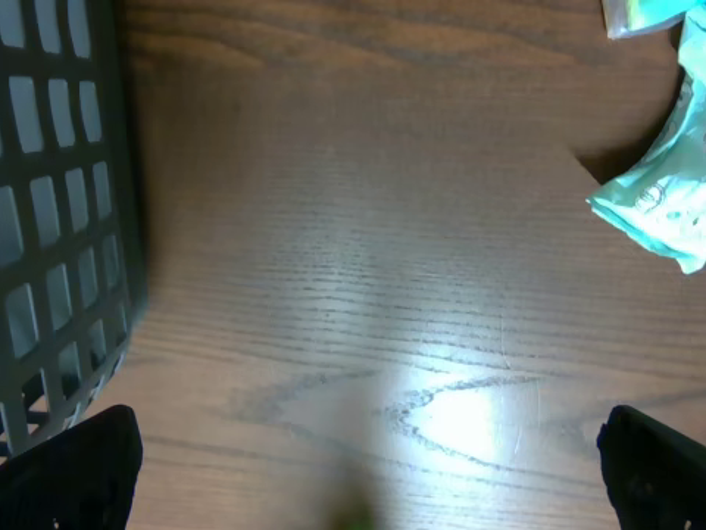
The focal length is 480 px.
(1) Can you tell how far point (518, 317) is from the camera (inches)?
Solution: approximately 11.1 in
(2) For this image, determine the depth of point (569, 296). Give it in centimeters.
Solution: approximately 27.4 cm
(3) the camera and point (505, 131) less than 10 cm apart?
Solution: nope
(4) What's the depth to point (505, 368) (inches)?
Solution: approximately 11.6 in
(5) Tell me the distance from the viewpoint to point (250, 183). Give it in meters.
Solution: approximately 0.276 m
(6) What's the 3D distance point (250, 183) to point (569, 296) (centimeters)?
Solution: approximately 19.6 cm
